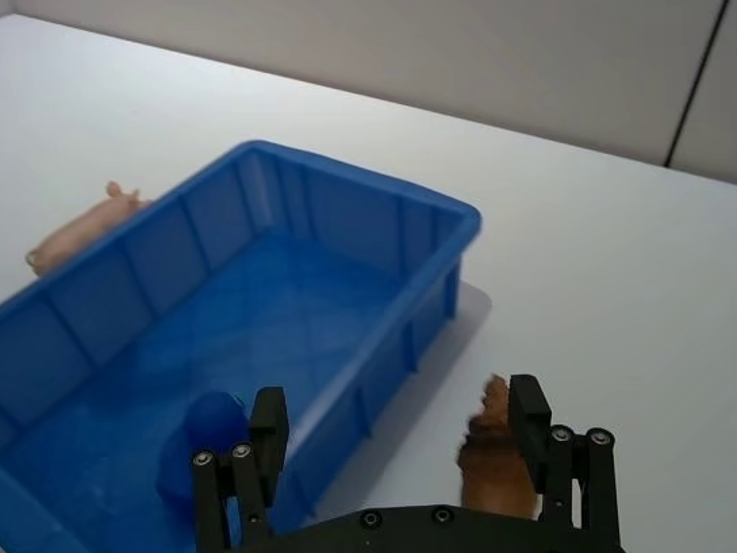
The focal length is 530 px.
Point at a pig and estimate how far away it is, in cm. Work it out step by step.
Location: (84, 229)
Edges: (27, 262), (128, 193)
Apparent size = sqrt((128 - 27)**2 + (262 - 193)**2) = 122 px
True size ~ 8.0 cm
Distance = focal length * true size / apparent size = 530 * 8.0 / 122 = 34.8 cm
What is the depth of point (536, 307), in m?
0.340
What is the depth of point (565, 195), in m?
0.423
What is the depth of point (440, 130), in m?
0.505
